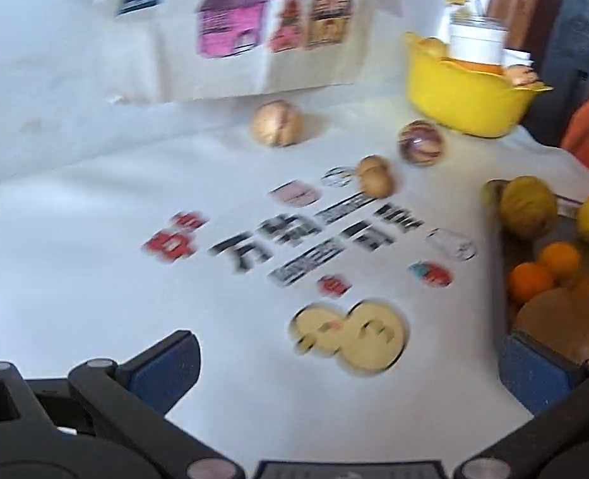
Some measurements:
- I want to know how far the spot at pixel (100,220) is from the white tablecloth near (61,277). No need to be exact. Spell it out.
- six centimetres
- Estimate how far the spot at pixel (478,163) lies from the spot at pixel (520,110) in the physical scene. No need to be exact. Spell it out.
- twelve centimetres
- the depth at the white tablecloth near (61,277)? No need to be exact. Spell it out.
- twenty-four centimetres
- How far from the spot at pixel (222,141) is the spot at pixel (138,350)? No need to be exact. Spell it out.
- twenty-five centimetres
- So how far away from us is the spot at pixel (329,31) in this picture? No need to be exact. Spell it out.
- forty-nine centimetres
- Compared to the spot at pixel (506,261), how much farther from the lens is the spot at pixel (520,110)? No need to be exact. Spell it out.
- twenty-one centimetres
